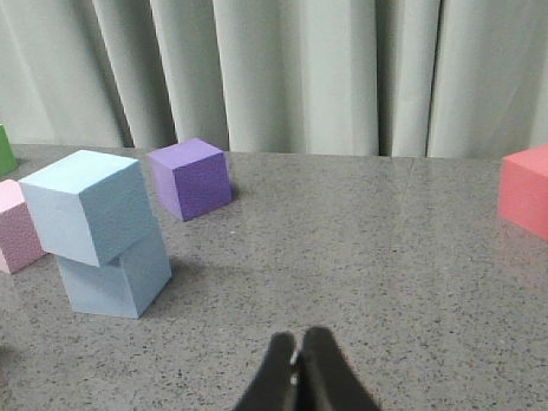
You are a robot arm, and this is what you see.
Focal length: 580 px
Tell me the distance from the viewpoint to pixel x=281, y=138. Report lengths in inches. Pixel x=281, y=138 sits about 30.4 inches away.
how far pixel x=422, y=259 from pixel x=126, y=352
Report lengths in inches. Close to 9.9 inches.
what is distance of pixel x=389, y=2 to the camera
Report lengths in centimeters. Roughly 63.5 centimeters from the viewpoint.
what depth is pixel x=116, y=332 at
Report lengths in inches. Roughly 17.9 inches from the viewpoint.
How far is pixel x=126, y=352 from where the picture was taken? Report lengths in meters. I'd say 0.431 meters.
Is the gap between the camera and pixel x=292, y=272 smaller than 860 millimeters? yes
